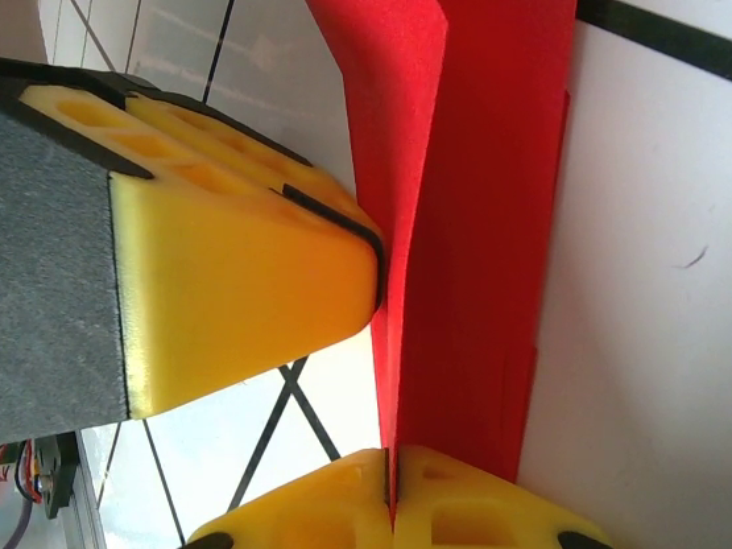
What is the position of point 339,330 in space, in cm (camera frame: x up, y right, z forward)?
(-0.9, -0.4, 8.5)

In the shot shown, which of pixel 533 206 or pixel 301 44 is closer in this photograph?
pixel 533 206

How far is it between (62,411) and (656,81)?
3.76 inches

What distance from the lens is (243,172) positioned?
9.7 cm

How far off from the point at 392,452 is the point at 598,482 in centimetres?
3.0

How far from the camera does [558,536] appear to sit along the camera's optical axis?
0.061m

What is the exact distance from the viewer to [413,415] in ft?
0.288

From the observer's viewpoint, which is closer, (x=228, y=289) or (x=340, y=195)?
(x=228, y=289)

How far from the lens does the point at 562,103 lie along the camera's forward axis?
74 mm

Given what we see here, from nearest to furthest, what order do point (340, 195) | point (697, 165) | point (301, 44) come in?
point (697, 165) < point (340, 195) < point (301, 44)

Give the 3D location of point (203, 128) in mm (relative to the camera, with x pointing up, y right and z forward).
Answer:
(31, -34, 112)

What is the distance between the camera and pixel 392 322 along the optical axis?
0.087m

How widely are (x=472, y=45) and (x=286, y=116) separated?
71mm

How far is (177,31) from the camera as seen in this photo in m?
0.204

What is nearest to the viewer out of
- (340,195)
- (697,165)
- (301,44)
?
(697,165)

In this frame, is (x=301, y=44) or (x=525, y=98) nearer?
(x=525, y=98)

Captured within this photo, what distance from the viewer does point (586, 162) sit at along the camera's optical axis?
74 mm

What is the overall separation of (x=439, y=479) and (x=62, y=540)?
1.233 feet

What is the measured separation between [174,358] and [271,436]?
76mm

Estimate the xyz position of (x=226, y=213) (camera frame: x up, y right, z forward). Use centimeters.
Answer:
(0.8, -1.9, 7.2)

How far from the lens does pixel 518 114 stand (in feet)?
0.252

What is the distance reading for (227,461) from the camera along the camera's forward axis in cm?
16.2

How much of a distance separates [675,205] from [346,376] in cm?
7.5
